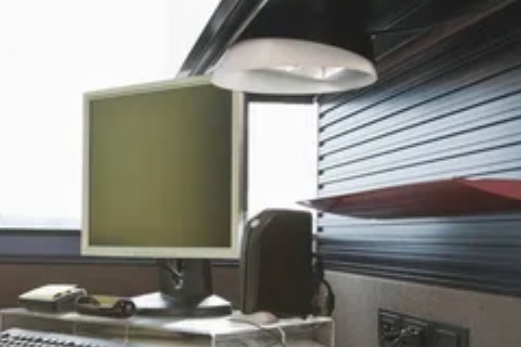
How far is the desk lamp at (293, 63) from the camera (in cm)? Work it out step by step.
Endpoints: (208, 73), (377, 73)
True size ≈ 29.1 cm
Apparent size = 377 - 208 = 169 px
Focal length ≈ 730 px
Distance = focal length · true size / apparent size = 730 · 29.1 / 169 = 125.7 cm
